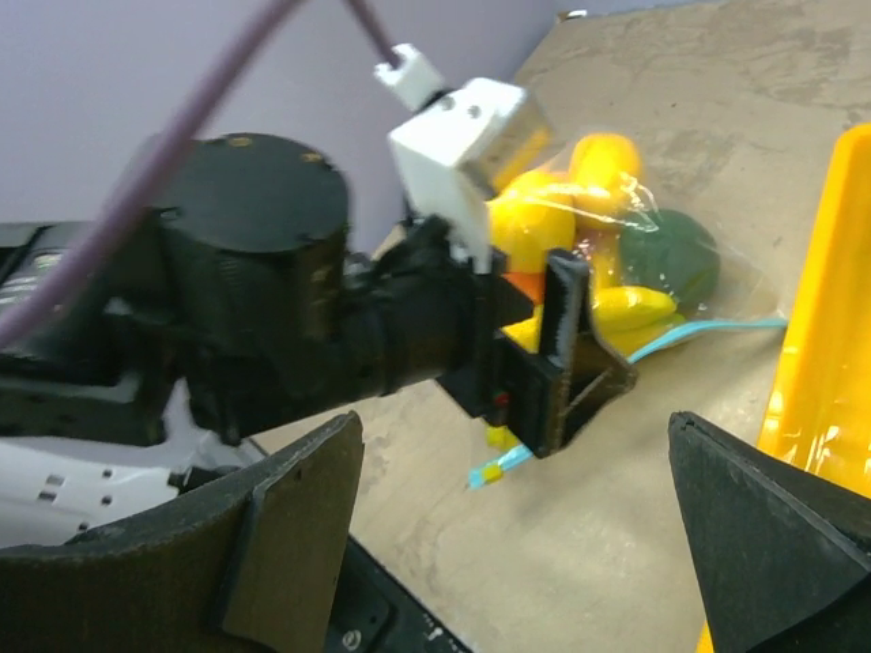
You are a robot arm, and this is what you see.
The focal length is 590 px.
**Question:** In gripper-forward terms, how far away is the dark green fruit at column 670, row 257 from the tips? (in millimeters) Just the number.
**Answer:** 240

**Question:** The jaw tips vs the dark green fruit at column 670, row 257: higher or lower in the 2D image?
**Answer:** lower

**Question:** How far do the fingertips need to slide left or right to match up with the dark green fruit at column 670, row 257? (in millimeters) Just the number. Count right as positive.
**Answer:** +106

